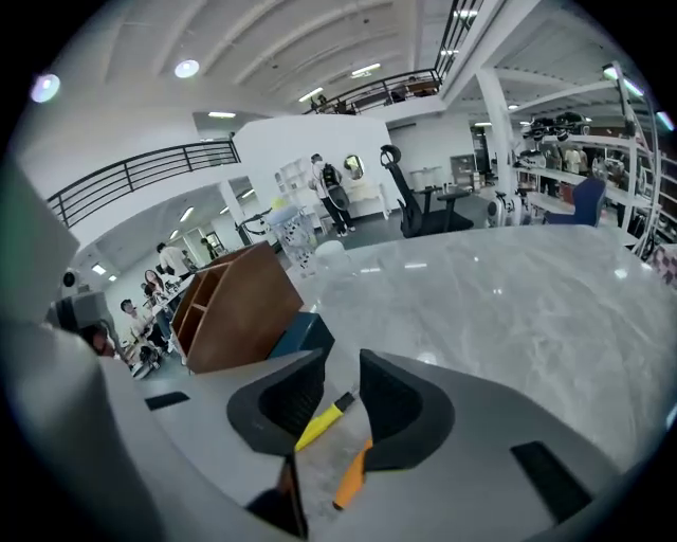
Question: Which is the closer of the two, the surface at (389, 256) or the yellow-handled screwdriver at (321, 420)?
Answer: The yellow-handled screwdriver at (321, 420).

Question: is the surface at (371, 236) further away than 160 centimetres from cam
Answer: Yep.

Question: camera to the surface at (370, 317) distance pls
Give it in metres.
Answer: Around 0.274 metres.

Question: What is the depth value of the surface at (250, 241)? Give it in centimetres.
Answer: Around 339.0 centimetres.

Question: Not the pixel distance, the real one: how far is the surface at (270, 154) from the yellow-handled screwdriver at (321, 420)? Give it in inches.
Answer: Around 187.8 inches.

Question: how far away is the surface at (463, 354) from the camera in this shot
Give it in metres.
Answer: Around 0.162 metres.

